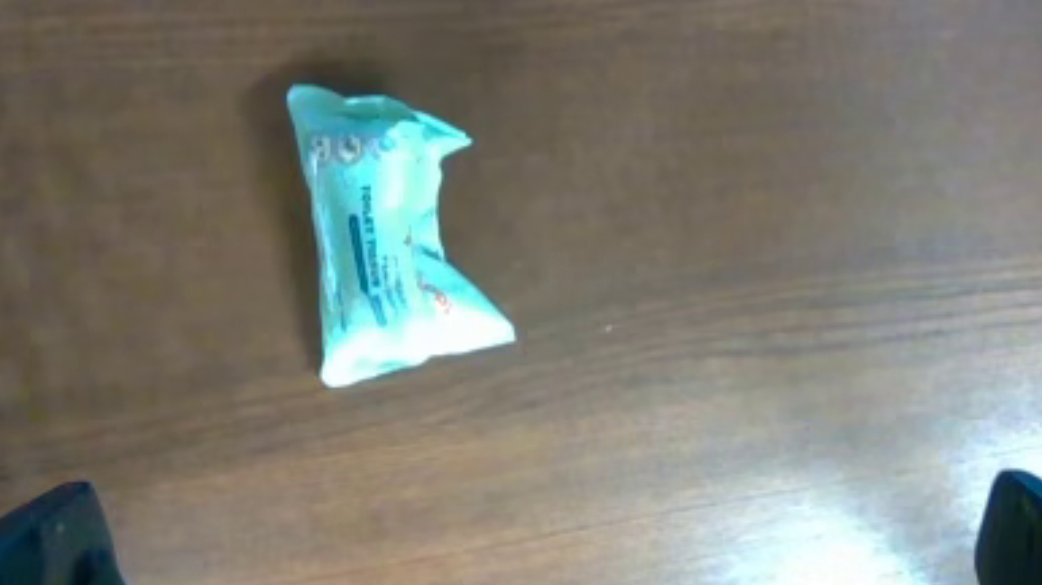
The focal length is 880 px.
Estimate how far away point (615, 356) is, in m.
0.42
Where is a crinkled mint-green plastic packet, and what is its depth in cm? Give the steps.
Position in the image: (407, 312)
Opposite edges: (386, 99), (418, 362)
Size in the image = √((418 - 386)² + (362 - 99)²) = 265 px
True size ≈ 11.1 cm
Depth = focal length × true size / size in the image = 880 × 11.1 / 265 = 36.9 cm
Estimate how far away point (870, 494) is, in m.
0.45
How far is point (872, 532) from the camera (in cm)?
45.0
